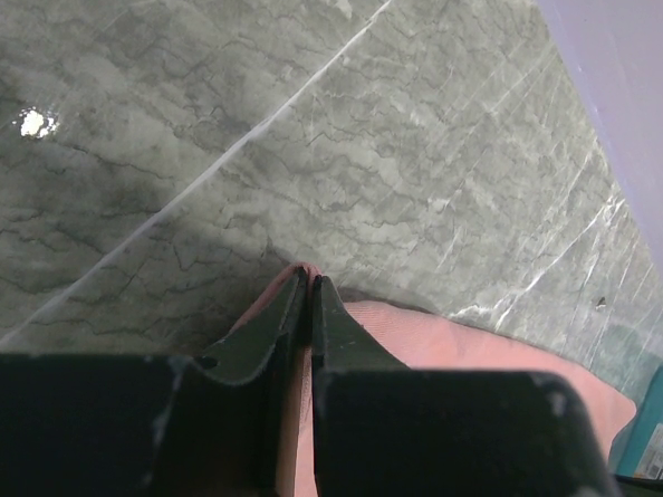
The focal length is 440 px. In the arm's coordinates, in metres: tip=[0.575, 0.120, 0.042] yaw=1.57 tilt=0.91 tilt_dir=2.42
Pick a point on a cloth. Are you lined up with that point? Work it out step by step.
Cloth: pixel (425, 341)
Where the gripper would land, going straight down: (275, 267)
Gap right in the picture ≈ 0.093 m
Gap up in the picture ≈ -0.061 m
Picture right, in the arm's axes = (cos(yaw), sin(yaw)) = (cos(1.57), sin(1.57)) = (0.001, 1.000)
Picture up, in the arm's axes = (-sin(yaw), cos(yaw)) = (-1.000, 0.001)
Move = gap right · picture right + gap up · picture up = 0.093 · (0.001, 1.000) + (-0.061) · (-1.000, 0.001) = (0.061, 0.093) m
New position = tip + move = (0.575, 0.120) + (0.061, 0.093) = (0.636, 0.213) m
Distance to move = √(0.061² + 0.093²) = 0.111 m
Lined up (within 0.02 m)? 0.111 ≥ 0.02, so no
